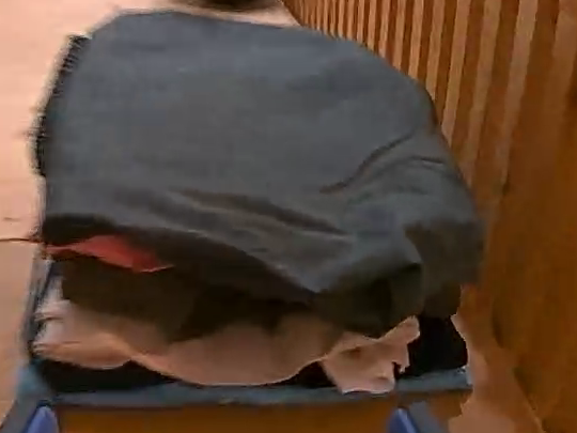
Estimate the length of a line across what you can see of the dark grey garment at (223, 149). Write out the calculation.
Real size ≈ 26.0 cm
Opposite edges: (48, 100), (479, 222)
Size in pixels = sqrt((479 - 48)^2 + (222 - 100)^2) = 448 px
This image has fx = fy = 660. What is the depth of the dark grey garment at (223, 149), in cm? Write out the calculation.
Distance = focal length * real size / size in pixels = 660 * 26.0 / 448 = 38.3 cm
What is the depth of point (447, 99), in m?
0.548
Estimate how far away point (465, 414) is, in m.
0.398
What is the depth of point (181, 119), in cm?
37.4
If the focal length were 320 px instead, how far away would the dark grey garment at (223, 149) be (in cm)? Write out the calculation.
Distance = focal length * real size / size in pixels = 320 * 26.0 / 448 = 18.6 cm
